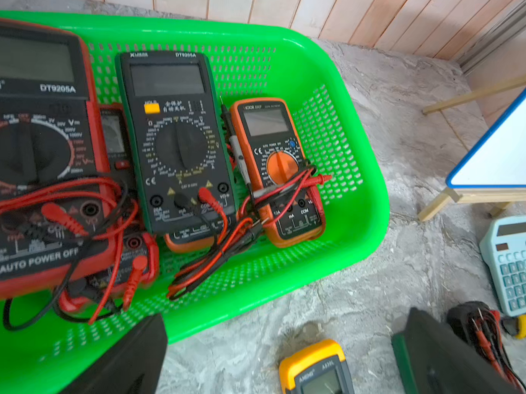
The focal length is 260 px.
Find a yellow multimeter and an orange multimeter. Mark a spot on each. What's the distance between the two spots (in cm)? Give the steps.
Yellow multimeter: at (313, 373), depth ≈ 25.6 cm
Orange multimeter: at (265, 129), depth ≈ 30.9 cm
Gap across the image ≈ 24.2 cm
Depth gap = 30.9 - 25.6 = 5.3 cm
Distance = sqrt(gap across the image^2 + depth gap^2) = sqrt(24.2^2 + 5.3^2) = 24.8 cm
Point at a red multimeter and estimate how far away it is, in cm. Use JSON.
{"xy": [15, 117], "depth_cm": 17.2}
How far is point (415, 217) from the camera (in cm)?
41.2
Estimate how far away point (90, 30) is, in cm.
22.5
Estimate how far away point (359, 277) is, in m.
0.342
